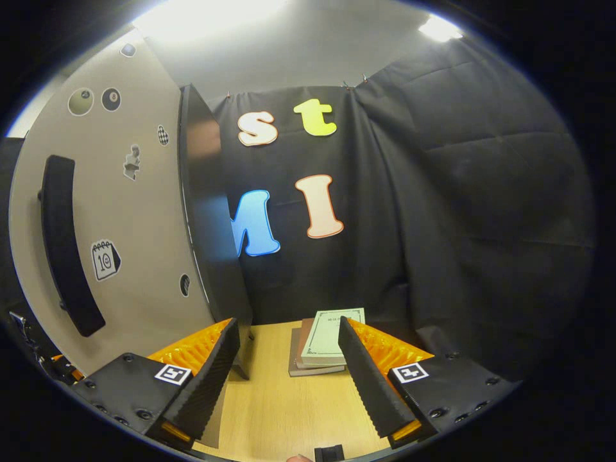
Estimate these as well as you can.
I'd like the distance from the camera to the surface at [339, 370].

Its depth is about 0.445m.

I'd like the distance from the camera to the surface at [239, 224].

Its depth is about 0.810m.

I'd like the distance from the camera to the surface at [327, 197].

Its depth is about 0.868m.

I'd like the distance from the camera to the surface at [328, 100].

Its depth is about 0.882m.

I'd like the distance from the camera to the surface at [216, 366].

Its depth is about 0.074m.

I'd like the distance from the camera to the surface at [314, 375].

Its depth is about 0.444m.

